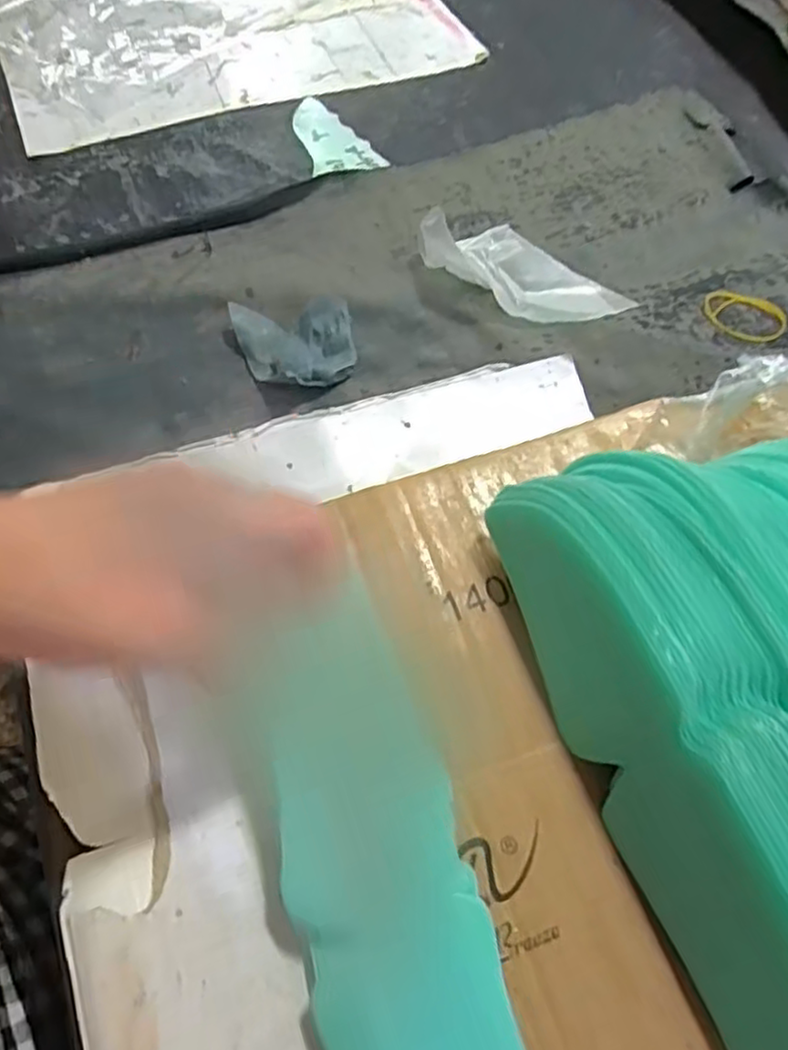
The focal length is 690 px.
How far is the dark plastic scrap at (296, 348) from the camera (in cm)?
37.4
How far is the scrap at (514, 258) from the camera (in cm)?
40.6
